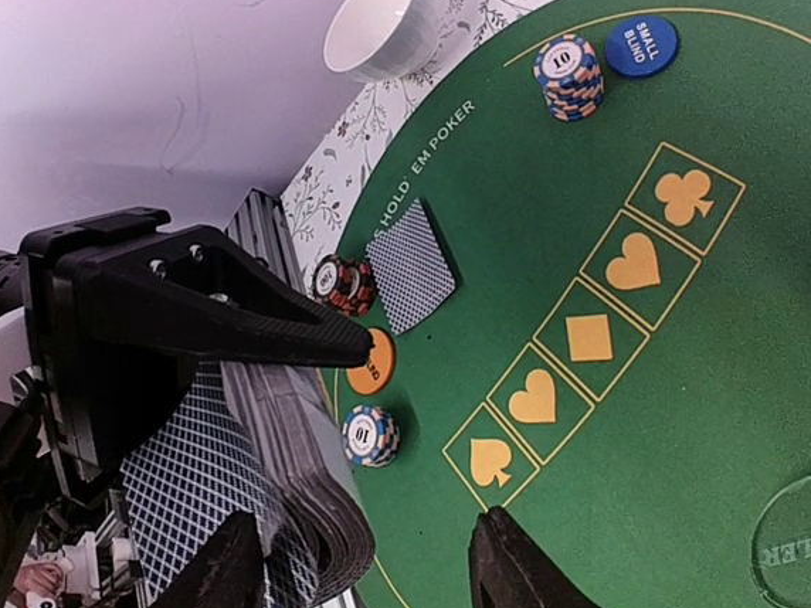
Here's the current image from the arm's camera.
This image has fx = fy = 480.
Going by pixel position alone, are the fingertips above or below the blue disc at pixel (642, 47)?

below

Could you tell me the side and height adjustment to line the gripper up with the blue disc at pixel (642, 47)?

17.0 cm to the right, 11.7 cm up

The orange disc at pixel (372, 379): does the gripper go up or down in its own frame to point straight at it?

down

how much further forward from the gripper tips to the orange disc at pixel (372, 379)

22.1 cm

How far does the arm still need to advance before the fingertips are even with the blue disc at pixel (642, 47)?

20.7 cm

